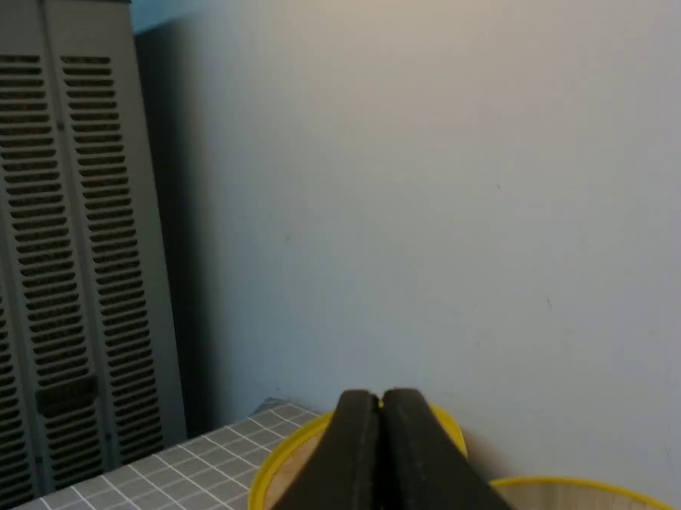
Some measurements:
Pixel column 176, row 470 and pixel column 658, row 473 differ in depth, and the closer of them is pixel column 658, row 473.
Looking at pixel column 253, row 184 and pixel column 184, row 481, what sits nearer the lens is pixel column 184, row 481.
The grey louvred cabinet at column 11, row 243 is at a depth of 80.4 cm.
The 3D distance between pixel column 172, row 212 and the grey louvred cabinet at column 11, row 243 comes to 22.7 cm.
Looking through the camera, pixel column 139, row 103 is about 88.3 cm away.
The estimated depth of pixel column 172, row 212 from the camera is 97.6 cm.
